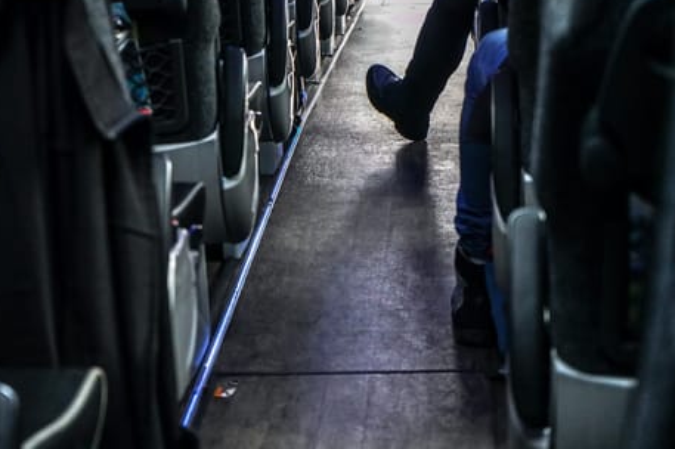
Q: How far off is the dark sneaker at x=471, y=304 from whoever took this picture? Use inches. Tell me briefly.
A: In this image, the depth of the dark sneaker at x=471, y=304 is roughly 130.3 inches.
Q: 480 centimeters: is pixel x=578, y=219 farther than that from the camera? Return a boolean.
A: false
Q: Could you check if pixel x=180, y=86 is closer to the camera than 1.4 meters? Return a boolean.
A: false
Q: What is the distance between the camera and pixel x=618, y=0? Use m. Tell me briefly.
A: The camera is separated from pixel x=618, y=0 by 2.199 meters.
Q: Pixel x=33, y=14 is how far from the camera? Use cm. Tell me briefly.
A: Along the camera's viewing axis, pixel x=33, y=14 is 221.7 centimeters out.
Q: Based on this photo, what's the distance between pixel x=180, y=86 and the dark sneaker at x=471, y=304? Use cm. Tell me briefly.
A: Between pixel x=180, y=86 and the dark sneaker at x=471, y=304, the distance is 67.9 centimeters.
